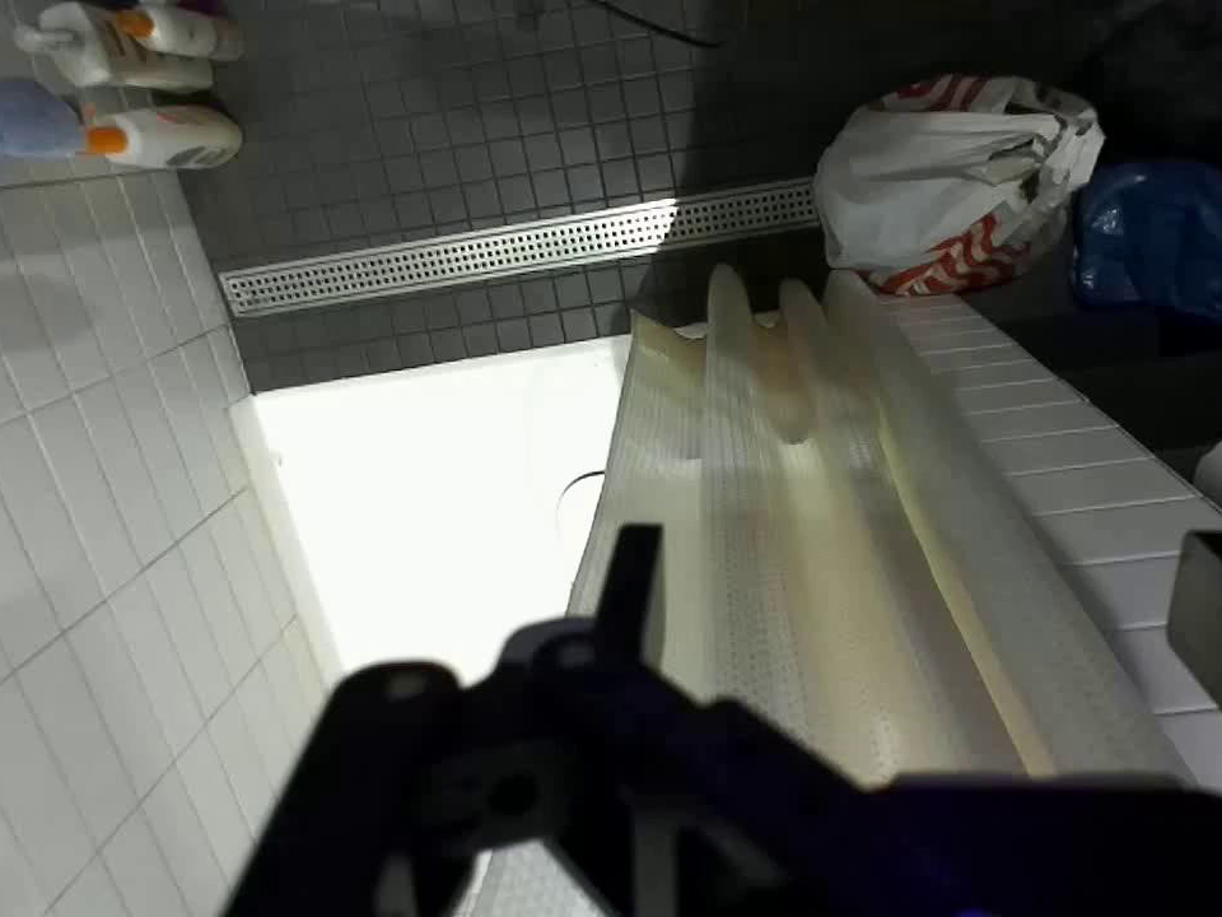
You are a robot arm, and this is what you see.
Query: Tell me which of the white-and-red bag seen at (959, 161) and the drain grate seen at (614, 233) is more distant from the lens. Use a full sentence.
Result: Measured from the camera, the farther of the white-and-red bag seen at (959, 161) and the drain grate seen at (614, 233) is the drain grate.
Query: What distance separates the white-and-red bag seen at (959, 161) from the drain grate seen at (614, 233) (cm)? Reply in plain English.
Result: Straight-line distance, the white-and-red bag seen at (959, 161) to the drain grate seen at (614, 233): 53.7 cm.
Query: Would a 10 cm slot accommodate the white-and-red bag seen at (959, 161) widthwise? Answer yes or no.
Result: no
